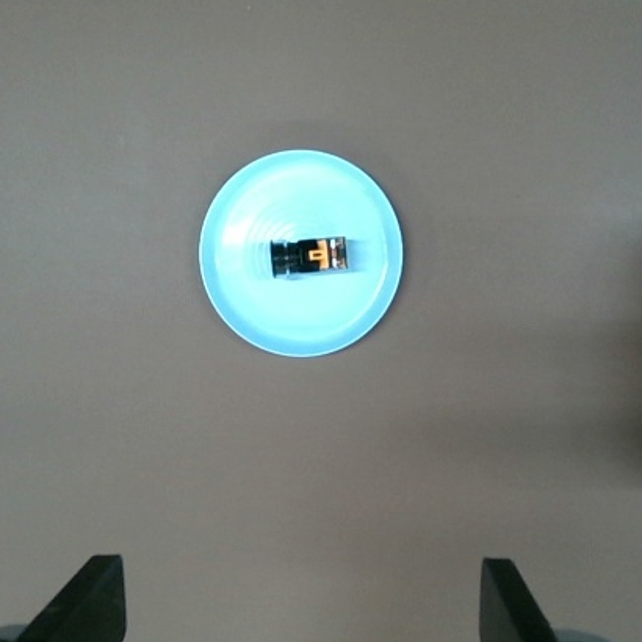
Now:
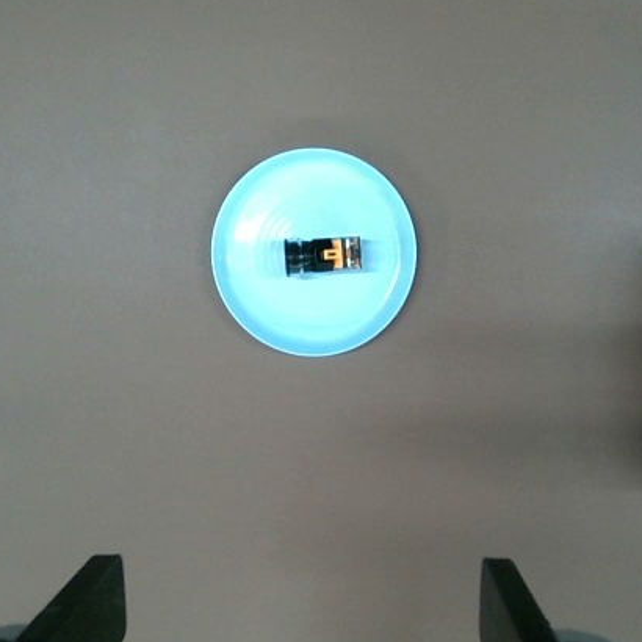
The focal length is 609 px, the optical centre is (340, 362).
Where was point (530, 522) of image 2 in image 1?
[524, 521]
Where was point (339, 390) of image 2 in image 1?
[329, 391]
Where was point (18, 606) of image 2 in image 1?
[19, 607]
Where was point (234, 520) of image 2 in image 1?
[228, 521]
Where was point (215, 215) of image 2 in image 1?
[202, 218]
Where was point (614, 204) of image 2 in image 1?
[603, 199]
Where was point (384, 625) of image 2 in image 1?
[379, 625]
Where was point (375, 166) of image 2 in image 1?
[360, 167]
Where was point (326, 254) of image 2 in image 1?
[312, 255]
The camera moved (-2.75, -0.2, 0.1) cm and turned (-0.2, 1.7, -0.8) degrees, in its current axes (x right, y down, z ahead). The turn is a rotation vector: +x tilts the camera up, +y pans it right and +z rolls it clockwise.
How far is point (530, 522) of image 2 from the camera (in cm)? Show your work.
Match in image 1: (524, 521)
Lens distortion: small
With the camera's turn undone = (524, 521) rotated by (0.2, -1.7, 0.8) degrees = (502, 520)
Disparity in x = 502 - 530 = -28 px
Pixels from centre = 502 - 340 = 162 px
Depth = (focal length × move right - pixels from centre × move ahead) / disparity = (609 × (-2.75) - 162 × 0.1) / (-28) = (-1674.75 - 16.2) / (-28) = -1690.95 / (-28) = 60.4 cm
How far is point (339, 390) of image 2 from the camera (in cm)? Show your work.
Match in image 1: (329, 391)
Lens distortion: small
With the camera's turn undone = (329, 391) rotated by (0.2, -1.7, 0.8) degrees = (311, 389)
Disparity in x = 311 - 339 = -28 px
Pixels from centre = 311 - 340 = -29 px
Depth = (focal length × move right - pixels from centre × move ahead) / disparity = (609 × (-2.75) - (-29) × 0.1) / (-28) = (-1674.75 - (-2.9)) / (-28) = -1671.85 / (-28) = 59.7 cm
